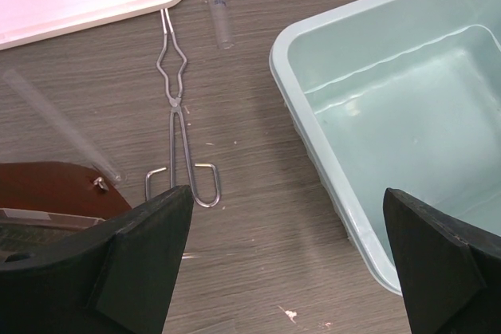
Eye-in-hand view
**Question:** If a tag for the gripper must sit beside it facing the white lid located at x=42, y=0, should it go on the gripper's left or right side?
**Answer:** Left.

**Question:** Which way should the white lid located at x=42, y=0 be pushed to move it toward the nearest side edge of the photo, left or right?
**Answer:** Left.

